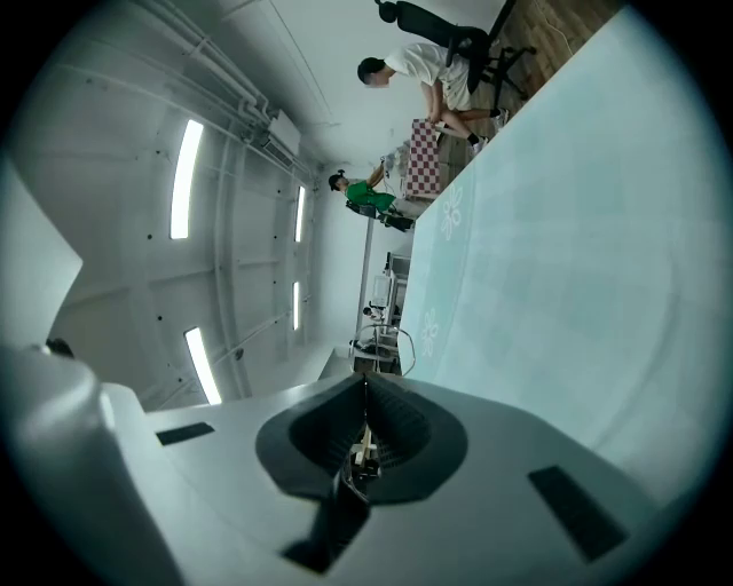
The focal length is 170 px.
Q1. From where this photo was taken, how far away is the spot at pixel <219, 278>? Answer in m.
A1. 2.291m from the camera.

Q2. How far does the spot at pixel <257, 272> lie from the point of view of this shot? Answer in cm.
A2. It's roughly 322.3cm from the lens.

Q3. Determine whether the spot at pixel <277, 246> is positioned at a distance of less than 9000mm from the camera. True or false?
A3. true

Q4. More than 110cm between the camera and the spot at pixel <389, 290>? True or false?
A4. true

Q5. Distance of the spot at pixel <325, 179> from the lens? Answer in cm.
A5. 416.4cm, roughly.

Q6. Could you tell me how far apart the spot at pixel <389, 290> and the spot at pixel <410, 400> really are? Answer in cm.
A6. approx 232.5cm

